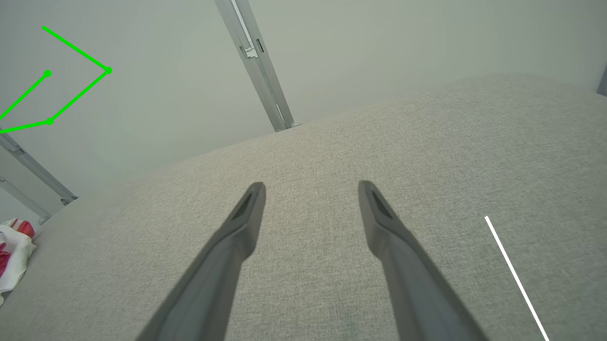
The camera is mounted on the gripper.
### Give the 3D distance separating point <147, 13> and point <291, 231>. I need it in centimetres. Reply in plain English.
Point <147, 13> and point <291, 231> are 71.4 cm apart.

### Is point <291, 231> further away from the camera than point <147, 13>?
Nope.

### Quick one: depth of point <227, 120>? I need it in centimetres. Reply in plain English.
The distance between the camera and point <227, 120> comes out to 76.6 cm.

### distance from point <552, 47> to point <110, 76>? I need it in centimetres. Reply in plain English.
The 3D distance between point <552, 47> and point <110, 76> comes to 126.6 cm.

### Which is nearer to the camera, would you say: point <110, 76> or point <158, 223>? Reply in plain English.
Comparing point <110, 76> and point <158, 223>, the smaller distance from the camera belongs to point <158, 223>.

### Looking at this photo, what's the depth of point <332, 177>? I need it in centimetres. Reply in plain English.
From where the picture was taken, point <332, 177> is about 27.4 cm away.

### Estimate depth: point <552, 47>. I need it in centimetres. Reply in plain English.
The z-distance from the camera to point <552, 47> is 59.3 cm.

